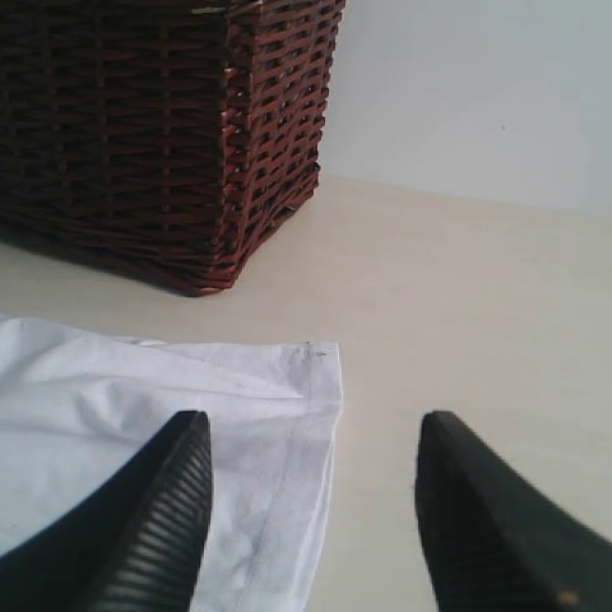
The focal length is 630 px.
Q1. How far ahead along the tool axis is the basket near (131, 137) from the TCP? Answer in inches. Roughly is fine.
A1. 13 in.

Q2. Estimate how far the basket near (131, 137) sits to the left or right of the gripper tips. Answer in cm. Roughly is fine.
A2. Left 11 cm.

